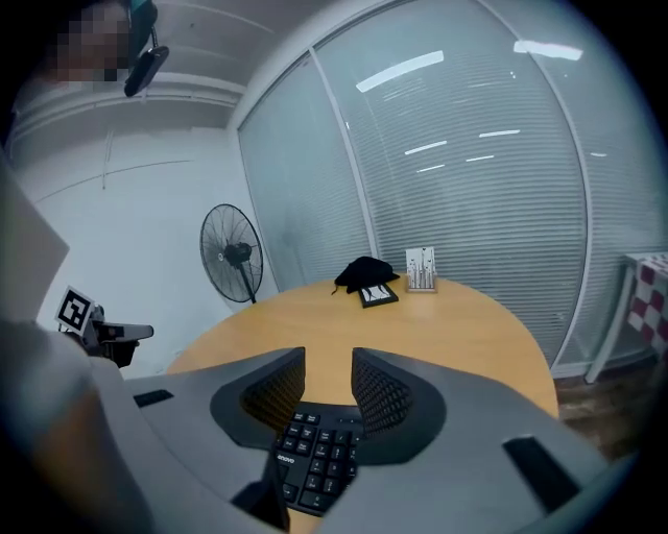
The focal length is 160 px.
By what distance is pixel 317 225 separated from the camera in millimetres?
1018

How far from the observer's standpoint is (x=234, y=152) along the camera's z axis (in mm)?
1291

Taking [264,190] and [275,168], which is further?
[264,190]

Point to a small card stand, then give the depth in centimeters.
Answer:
(422,270), 46.6 centimeters

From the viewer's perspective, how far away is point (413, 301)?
0.424 m

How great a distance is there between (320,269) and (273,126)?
46.98 inches

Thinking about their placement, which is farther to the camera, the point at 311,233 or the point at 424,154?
the point at 311,233

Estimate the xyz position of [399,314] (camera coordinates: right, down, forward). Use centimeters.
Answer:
(17.1, 12.4, 38.8)

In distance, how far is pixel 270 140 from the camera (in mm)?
1008

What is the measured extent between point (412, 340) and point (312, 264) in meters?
0.944

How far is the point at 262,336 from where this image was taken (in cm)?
43.8

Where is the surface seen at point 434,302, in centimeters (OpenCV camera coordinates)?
(27.6, 9.8, 38.5)

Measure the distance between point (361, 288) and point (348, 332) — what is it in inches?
9.78

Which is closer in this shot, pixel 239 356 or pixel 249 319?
pixel 239 356

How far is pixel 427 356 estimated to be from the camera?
0.234 meters

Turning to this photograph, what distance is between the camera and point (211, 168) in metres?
1.208

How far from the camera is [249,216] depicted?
139.7 cm

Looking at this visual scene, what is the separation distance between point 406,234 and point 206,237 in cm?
144.2
